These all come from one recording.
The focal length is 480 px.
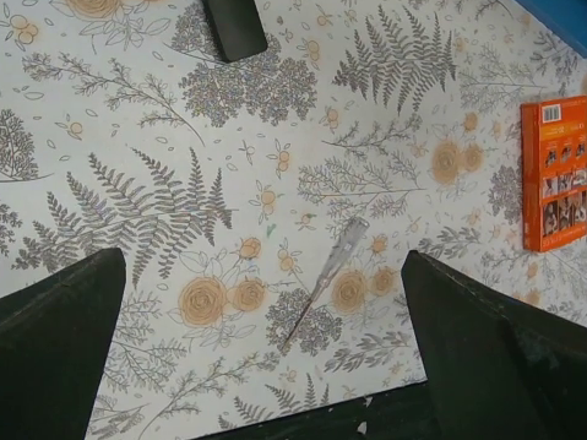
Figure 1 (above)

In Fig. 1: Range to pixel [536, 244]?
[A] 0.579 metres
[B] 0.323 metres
A
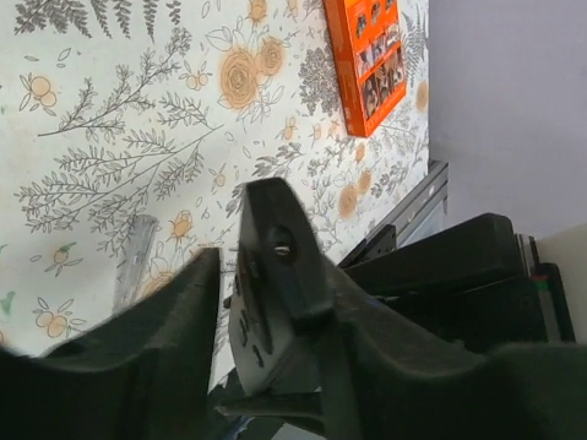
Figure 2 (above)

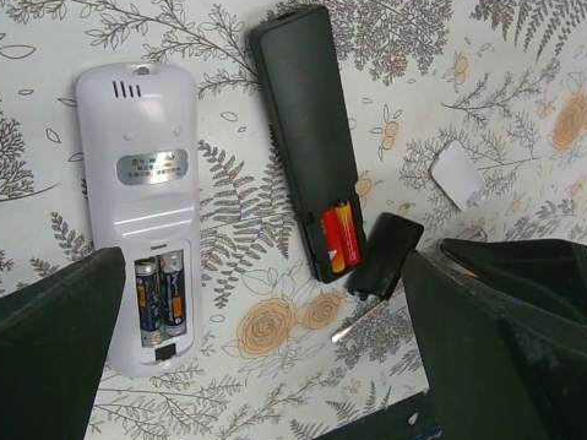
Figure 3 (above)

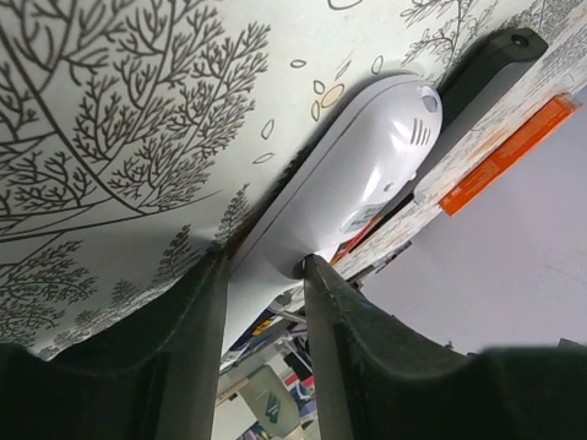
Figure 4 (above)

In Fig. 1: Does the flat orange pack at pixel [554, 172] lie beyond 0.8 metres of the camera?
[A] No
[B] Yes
A
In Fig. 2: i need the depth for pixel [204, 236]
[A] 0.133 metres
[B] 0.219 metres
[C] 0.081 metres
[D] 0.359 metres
D
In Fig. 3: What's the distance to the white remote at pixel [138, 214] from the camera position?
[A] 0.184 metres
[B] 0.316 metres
A
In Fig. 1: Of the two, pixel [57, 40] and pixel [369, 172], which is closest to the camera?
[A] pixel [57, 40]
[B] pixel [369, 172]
A
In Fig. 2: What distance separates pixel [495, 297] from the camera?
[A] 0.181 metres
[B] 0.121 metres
A
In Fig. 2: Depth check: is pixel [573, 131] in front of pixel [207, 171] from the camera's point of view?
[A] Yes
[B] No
B
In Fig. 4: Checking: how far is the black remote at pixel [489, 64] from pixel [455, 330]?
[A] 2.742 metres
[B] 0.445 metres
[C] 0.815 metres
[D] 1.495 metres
C
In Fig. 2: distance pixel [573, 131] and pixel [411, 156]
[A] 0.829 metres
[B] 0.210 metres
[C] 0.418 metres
B
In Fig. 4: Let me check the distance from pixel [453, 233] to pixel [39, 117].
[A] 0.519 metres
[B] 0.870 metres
B
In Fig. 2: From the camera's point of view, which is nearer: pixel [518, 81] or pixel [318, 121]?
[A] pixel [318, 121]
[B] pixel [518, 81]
A
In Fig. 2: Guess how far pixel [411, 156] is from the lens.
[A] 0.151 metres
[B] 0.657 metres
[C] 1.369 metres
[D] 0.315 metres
B
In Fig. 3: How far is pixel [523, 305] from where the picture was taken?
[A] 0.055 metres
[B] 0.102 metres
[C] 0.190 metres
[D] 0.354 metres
B
